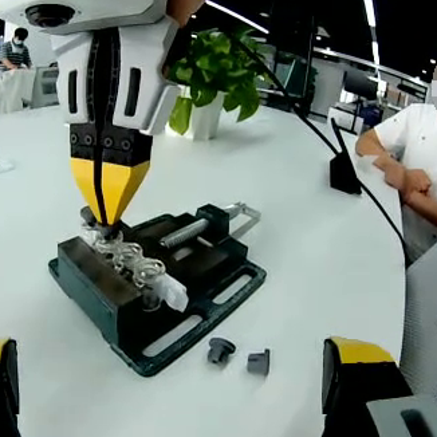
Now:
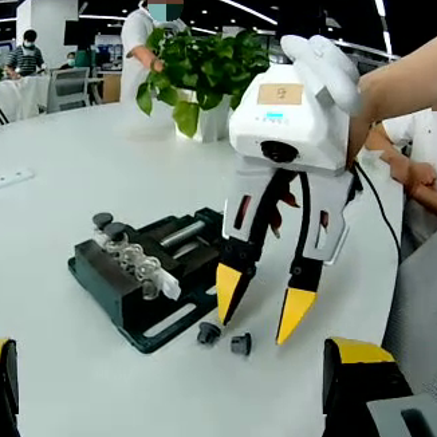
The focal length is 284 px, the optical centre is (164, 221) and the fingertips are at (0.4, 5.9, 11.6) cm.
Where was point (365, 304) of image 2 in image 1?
[377, 313]
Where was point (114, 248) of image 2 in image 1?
[106, 248]
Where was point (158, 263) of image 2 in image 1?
[162, 266]
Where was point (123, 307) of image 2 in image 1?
[119, 320]
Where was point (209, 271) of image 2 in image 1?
[216, 276]
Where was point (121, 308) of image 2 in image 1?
[116, 322]
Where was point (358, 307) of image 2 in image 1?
[370, 316]
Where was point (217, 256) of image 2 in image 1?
[226, 259]
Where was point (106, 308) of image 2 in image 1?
[96, 321]
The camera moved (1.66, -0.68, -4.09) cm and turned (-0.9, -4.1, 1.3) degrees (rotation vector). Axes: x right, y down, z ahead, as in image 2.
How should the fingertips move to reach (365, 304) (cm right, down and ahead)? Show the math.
Match in image 1: (377, 313)
Lens distortion: too large to triangulate
Depth ≈ 24.2 cm
Right of the camera ≈ 21.8 cm
Down from the camera ≈ 9.1 cm
From the fingertips = (right, down, depth) - fingertips = (21.8, 9.1, 24.2) - (0.4, 5.9, 11.6) = (21.4, 3.2, 12.6) cm
Between the fingers? no
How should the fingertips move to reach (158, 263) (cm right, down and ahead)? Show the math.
Match in image 1: (162, 266)
Lens distortion: small
With the camera's turn undone = (162, 266) rotated by (0.9, 4.1, -1.3) degrees = (183, 261)
Disparity in x = 183 - 158 = 25 px
Pixels from centre = 183 - 164 = 19 px
Depth = (focal length × move right - pixels from centre × move ahead) / disparity = (284 × 1.66 - 19 × (-4.09)) / 25 = (471.44 - (-77.71)) / 25 = 549.15 / 25 = 22.0 cm
Right of the camera = (x - centre x) × depth / focal length = (158 - 164) × 22.0 / 284 = -0.5 cm
Down from the camera = (y - centre y) × depth / focal length = (263 - 221) × 22.0 / 284 = 3.3 cm
From the fingertips = (right, down, depth) - fingertips = (-0.5, 3.3, 22.0) - (0.4, 5.9, 11.6) = (-0.9, -2.6, 10.4) cm
Between the fingers? no
